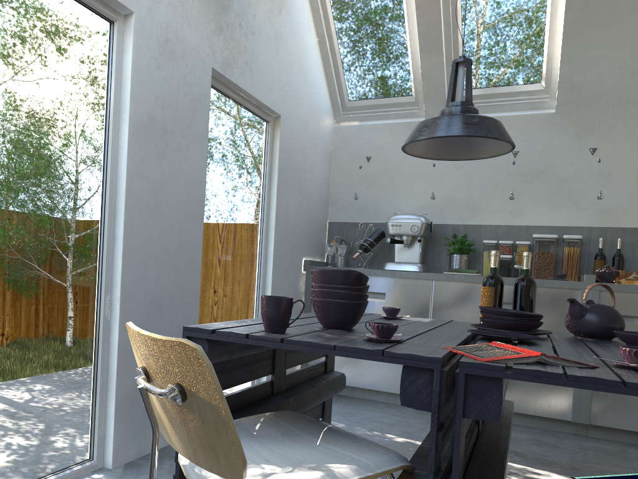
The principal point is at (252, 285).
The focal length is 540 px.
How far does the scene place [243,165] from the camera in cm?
369

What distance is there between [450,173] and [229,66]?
88.1 inches

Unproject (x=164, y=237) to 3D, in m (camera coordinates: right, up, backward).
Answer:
(-0.45, 0.25, -2.82)

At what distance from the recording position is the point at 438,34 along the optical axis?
4.12 m

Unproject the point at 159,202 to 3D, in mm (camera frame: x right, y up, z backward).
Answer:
(-462, 424, -2768)

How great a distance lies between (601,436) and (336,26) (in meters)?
3.67

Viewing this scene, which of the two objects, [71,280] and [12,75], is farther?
[71,280]

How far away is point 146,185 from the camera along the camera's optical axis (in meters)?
2.67

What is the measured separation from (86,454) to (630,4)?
14.1ft

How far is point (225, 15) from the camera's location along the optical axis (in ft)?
10.6

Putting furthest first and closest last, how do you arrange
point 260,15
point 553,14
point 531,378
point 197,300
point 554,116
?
point 554,116 > point 553,14 > point 260,15 > point 197,300 > point 531,378

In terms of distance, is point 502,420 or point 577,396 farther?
point 577,396

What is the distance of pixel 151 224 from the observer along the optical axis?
272 centimetres

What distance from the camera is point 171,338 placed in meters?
1.23

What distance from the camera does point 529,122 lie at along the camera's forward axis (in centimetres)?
431

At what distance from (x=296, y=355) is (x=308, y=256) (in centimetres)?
222

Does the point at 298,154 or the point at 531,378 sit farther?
the point at 298,154

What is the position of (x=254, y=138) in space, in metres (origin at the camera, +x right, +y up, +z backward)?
(0.03, 1.03, -3.81)

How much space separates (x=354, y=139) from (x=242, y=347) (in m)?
3.58

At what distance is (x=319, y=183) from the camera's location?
4.81 m

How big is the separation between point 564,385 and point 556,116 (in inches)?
148

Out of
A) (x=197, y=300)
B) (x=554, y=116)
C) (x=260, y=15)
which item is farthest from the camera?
(x=554, y=116)

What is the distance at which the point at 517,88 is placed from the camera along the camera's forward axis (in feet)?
14.3
